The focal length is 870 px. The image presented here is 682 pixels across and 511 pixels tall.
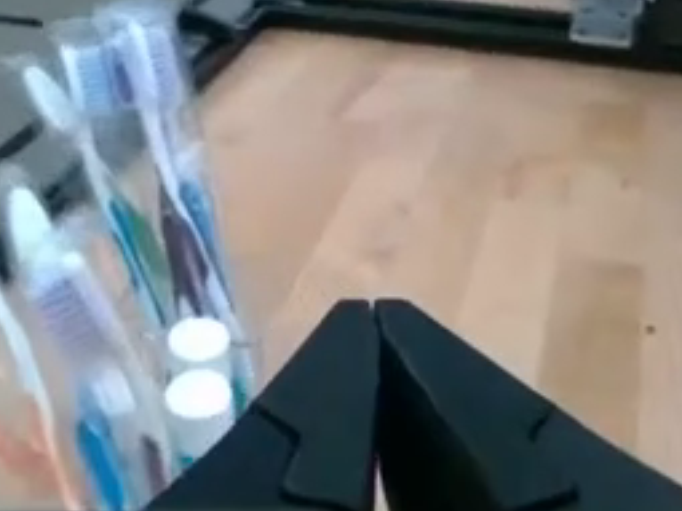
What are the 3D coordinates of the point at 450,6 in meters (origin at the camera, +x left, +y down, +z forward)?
(-0.103, -0.236, 0.809)

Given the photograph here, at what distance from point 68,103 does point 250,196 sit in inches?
9.39

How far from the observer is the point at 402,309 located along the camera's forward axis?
0.344ft

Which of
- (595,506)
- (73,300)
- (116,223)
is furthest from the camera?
(116,223)

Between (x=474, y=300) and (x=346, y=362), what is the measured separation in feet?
1.350

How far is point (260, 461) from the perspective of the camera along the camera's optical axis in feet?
0.220

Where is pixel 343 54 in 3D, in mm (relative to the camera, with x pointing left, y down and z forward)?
(-2, -179, 759)

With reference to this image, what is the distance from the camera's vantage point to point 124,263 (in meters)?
0.364

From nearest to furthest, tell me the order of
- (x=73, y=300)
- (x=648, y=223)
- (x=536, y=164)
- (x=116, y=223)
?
(x=73, y=300) → (x=116, y=223) → (x=648, y=223) → (x=536, y=164)

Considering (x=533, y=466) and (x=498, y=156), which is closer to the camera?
(x=533, y=466)

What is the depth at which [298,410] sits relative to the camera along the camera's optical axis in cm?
7.6

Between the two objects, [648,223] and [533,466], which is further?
[648,223]

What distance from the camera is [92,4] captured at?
3.113 metres

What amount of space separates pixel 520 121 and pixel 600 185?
0.096 meters

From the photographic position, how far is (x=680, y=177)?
59.5cm

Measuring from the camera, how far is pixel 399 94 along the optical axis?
695 mm

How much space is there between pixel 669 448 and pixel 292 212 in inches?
10.24

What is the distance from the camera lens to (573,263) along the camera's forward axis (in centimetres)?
52.0

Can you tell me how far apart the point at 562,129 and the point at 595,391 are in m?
0.270

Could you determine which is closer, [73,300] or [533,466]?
[533,466]

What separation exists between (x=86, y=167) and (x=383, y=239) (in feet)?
0.754

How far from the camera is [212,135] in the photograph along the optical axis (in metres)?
0.641

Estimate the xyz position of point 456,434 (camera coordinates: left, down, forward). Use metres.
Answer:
(-0.009, 0.014, 0.073)
